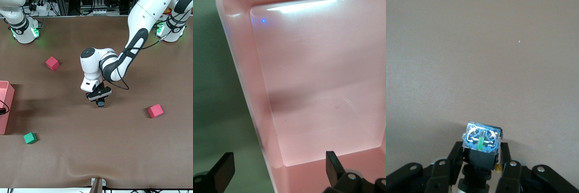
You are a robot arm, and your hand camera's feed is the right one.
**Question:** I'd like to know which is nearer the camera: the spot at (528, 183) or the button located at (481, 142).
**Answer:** the spot at (528, 183)

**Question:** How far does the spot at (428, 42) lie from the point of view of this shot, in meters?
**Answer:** 0.255m

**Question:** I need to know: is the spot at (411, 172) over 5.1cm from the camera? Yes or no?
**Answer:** yes

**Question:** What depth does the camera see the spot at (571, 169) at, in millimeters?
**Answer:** 195mm

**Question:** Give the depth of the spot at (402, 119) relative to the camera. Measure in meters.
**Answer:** 0.229m

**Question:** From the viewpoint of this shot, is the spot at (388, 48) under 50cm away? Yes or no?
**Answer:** yes

